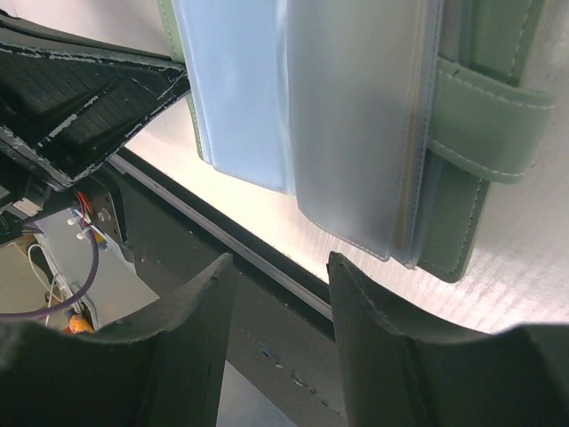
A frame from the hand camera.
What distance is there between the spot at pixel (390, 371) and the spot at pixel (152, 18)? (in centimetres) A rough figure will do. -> 21
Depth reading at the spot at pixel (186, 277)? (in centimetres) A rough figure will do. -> 30
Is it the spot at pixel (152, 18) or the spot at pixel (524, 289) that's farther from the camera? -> spot at pixel (152, 18)
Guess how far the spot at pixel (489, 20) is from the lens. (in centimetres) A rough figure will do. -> 9
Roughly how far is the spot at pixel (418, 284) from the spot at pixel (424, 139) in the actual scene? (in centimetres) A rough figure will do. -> 8
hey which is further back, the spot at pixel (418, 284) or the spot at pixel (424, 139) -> spot at pixel (418, 284)
